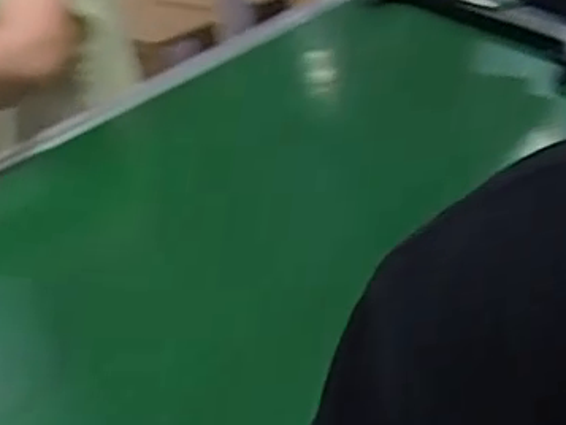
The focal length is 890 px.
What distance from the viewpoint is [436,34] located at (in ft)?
3.955

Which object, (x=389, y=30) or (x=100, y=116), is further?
(x=389, y=30)

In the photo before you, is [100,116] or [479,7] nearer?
[100,116]

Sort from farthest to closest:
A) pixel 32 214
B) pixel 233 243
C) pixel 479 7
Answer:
pixel 479 7 → pixel 233 243 → pixel 32 214

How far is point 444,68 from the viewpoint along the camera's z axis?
1.125 m

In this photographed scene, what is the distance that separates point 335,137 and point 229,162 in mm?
138

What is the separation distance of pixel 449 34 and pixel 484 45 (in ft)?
0.273

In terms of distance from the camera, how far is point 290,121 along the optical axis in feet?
3.786

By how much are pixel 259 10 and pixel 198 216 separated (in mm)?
1594

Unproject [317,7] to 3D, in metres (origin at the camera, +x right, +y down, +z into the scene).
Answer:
(0.054, -0.317, 1.365)

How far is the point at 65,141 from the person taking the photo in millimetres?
1044

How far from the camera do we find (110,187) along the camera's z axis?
106.1 cm

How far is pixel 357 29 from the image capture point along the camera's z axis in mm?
1326

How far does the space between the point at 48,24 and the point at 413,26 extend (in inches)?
20.24

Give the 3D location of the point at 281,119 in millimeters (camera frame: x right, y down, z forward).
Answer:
(-2, -121, 1166)

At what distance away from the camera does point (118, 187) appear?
3.507 feet

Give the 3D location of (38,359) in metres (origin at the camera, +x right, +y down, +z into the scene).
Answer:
(-0.194, 0.116, 0.730)

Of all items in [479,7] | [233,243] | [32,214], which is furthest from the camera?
[479,7]

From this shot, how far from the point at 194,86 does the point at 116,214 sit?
8.59 inches

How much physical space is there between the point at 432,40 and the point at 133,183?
1.465ft

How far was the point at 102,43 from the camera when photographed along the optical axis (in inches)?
45.13

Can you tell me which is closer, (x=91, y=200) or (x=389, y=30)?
(x=91, y=200)

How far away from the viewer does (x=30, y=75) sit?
3.173ft
